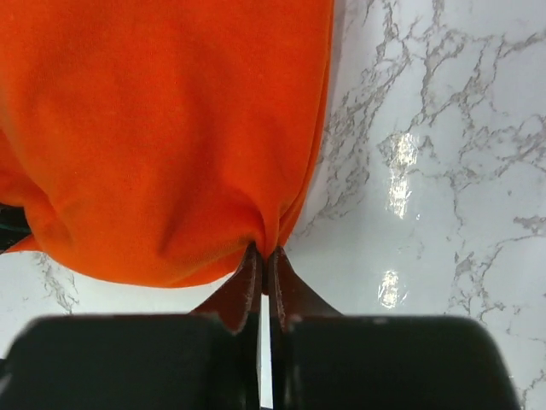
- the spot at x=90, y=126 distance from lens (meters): 0.131
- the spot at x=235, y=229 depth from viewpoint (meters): 0.138
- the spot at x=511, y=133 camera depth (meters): 0.122
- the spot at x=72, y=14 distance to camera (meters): 0.120
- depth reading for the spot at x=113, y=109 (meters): 0.130
